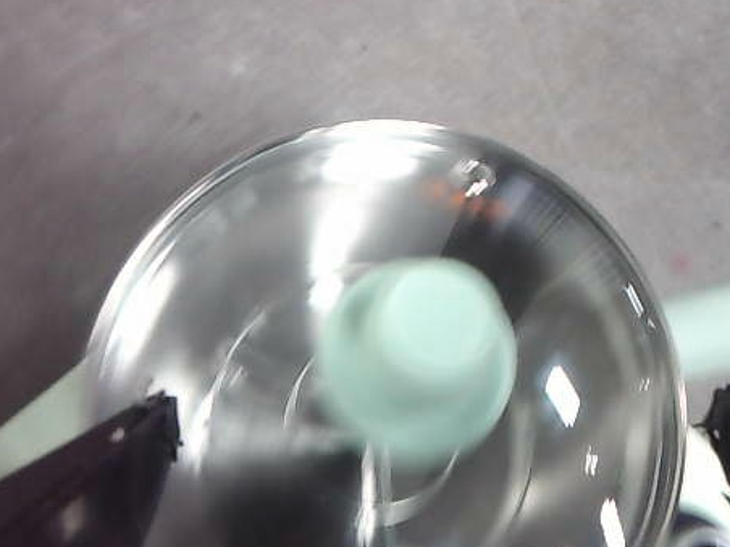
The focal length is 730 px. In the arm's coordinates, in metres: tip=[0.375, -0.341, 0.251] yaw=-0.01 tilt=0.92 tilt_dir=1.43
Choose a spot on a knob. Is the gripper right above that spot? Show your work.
Knob: at (417, 357)
Spot straight below the gripper: (391, 525)
Gap right in the picture ≈ -0.002 m
Gap up in the picture ≈ 0.021 m
Picture right, in the arm's axes = (cos(yaw), sin(yaw)) = (cos(-0.01), sin(-0.01)) = (1.000, -0.010)
Picture up, in the arm's axes = (-sin(yaw), cos(yaw)) = (0.010, 1.000)
Move = gap right * picture right + gap up * picture up = -0.002 * (1.000, -0.010) + 0.021 * (0.010, 1.000) = (-0.002, 0.021) m
Goal = tip + move = (0.375, -0.341) + (-0.002, 0.021) = (0.373, -0.320) m
Length of the move = sqrt((-0.002)^2 + 0.021^2) = 0.021 m
Lined up (within 0.02 m)? 0.021 >= 0.02, so no
